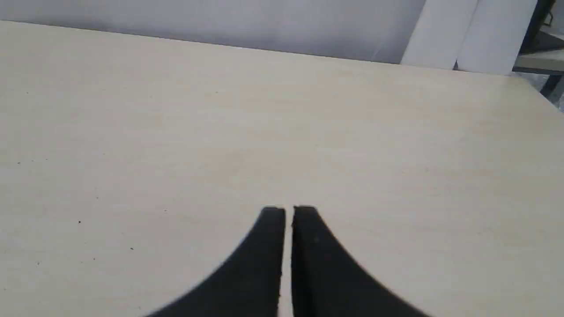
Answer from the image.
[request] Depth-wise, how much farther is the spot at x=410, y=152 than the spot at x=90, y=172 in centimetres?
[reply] 11.2 centimeters
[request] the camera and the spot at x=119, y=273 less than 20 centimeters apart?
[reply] No
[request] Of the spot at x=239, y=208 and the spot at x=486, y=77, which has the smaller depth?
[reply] The spot at x=239, y=208
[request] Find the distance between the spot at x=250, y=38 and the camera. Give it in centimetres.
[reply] 71.2 centimeters
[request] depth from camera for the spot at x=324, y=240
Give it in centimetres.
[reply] 9.3 centimeters
